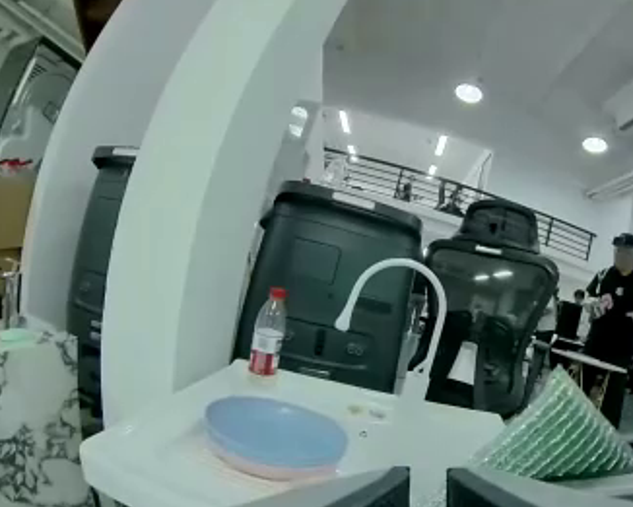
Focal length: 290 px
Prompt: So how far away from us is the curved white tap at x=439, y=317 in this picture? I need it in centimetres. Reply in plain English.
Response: From the lens, the curved white tap at x=439, y=317 is about 58.2 cm away.

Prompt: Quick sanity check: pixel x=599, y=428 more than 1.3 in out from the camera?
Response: yep

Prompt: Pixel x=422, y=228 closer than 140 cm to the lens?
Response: yep

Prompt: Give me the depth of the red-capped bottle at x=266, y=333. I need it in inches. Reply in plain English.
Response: Looking through the camera, the red-capped bottle at x=266, y=333 is about 25.6 in away.

